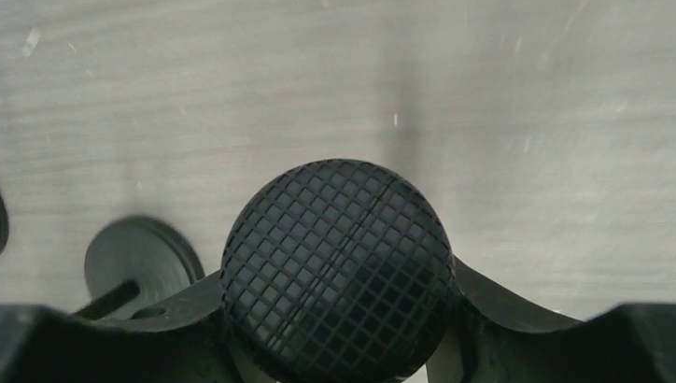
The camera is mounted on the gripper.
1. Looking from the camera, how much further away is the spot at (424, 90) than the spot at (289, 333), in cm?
roughly 17.5 centimeters
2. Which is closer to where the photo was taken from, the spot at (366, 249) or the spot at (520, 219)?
the spot at (366, 249)
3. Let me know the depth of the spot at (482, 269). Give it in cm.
roughly 27.0 centimeters
